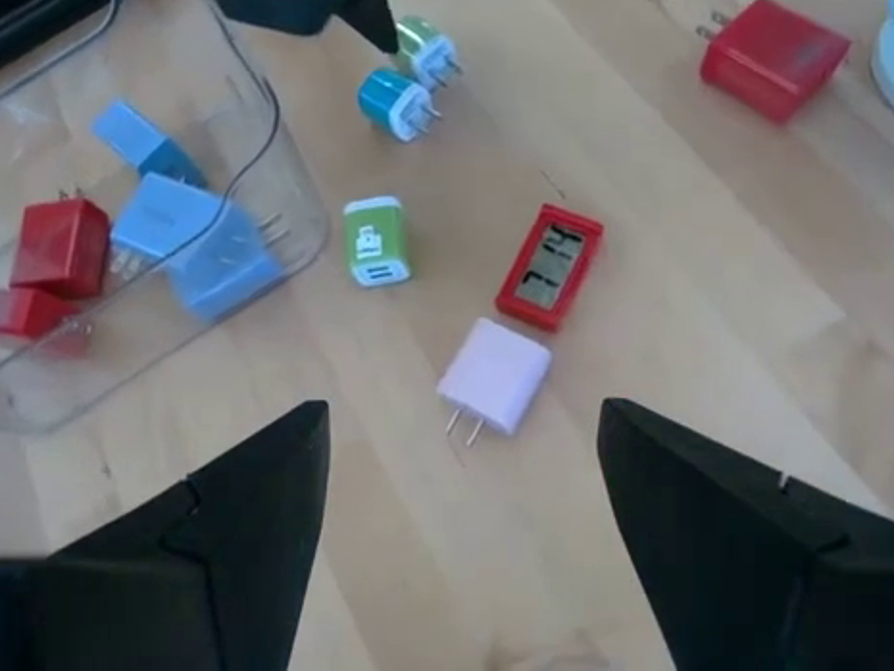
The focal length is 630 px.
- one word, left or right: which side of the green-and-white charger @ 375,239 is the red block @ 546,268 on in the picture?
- right
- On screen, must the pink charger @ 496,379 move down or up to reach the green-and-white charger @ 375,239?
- up
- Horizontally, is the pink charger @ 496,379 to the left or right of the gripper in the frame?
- right
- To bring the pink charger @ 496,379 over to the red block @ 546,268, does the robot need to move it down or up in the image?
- up
